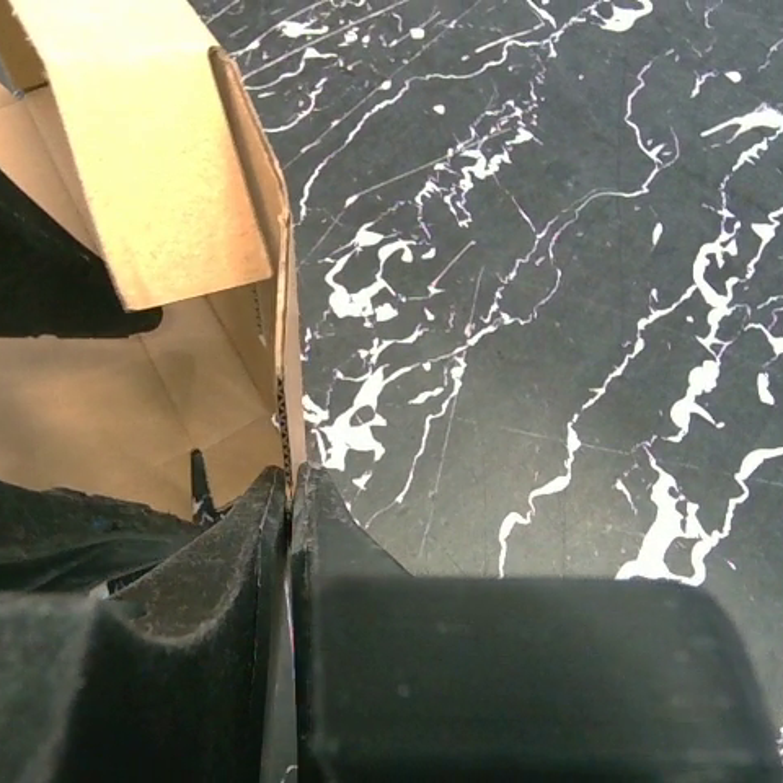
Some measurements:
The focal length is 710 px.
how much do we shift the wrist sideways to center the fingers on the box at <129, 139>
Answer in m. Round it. Should be 0.02 m to the left.
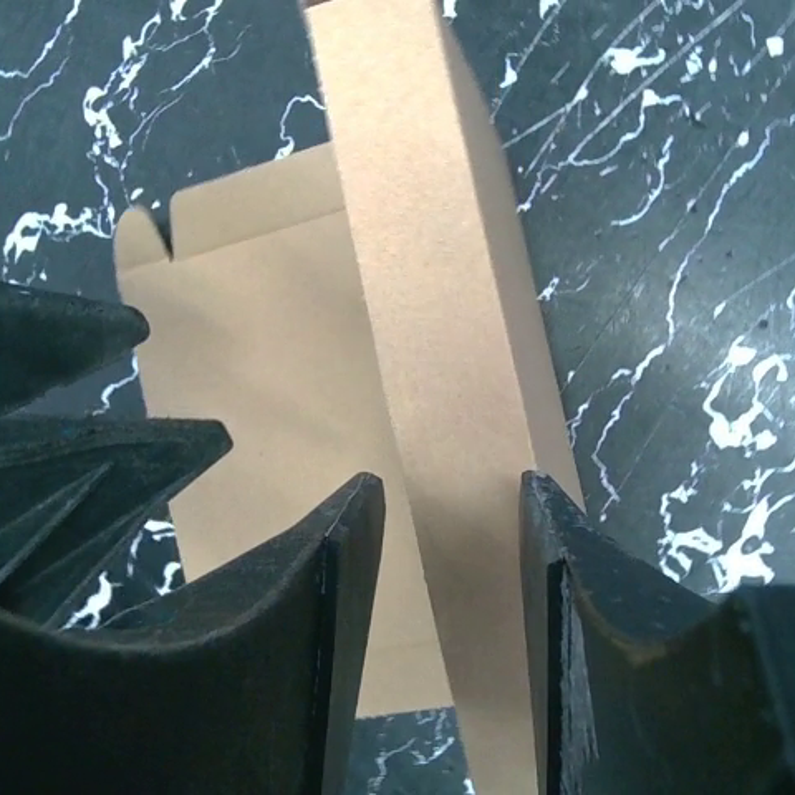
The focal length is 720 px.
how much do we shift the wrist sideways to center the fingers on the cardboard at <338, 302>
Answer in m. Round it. Should be 0.05 m to the left.
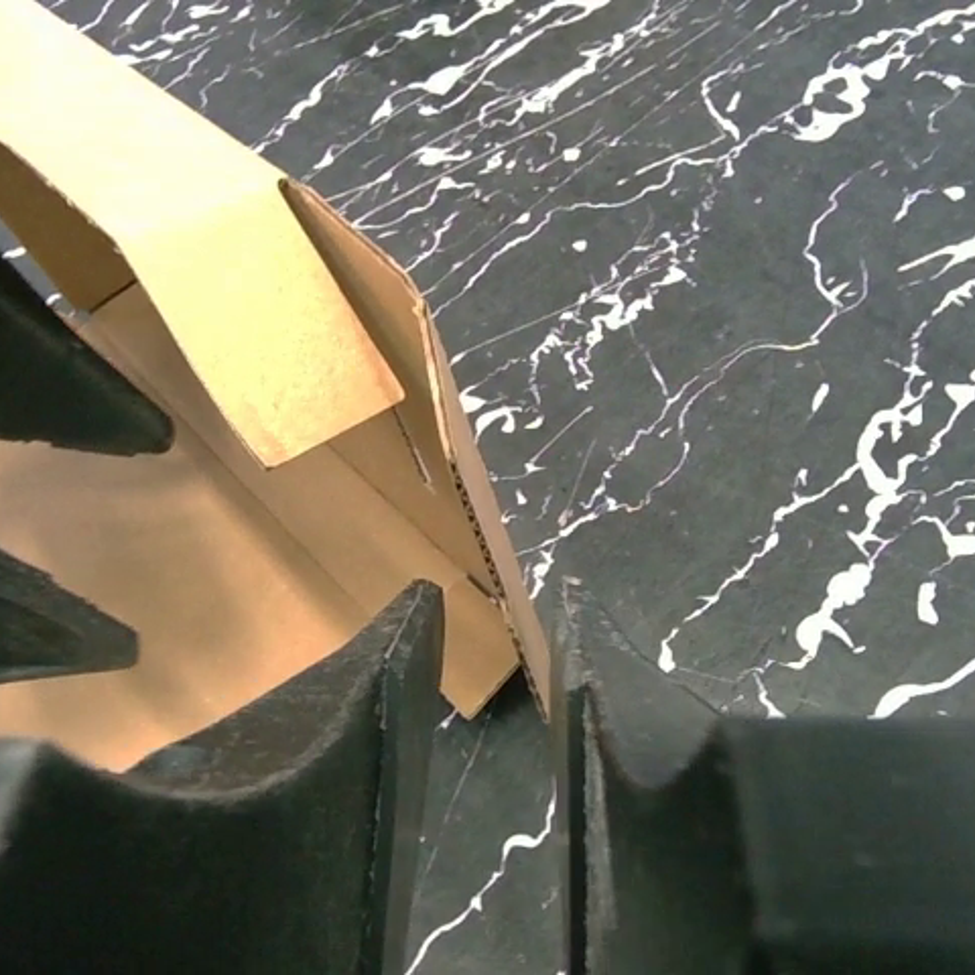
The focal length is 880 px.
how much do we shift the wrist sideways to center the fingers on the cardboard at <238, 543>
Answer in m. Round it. Should be 0.08 m to the left.
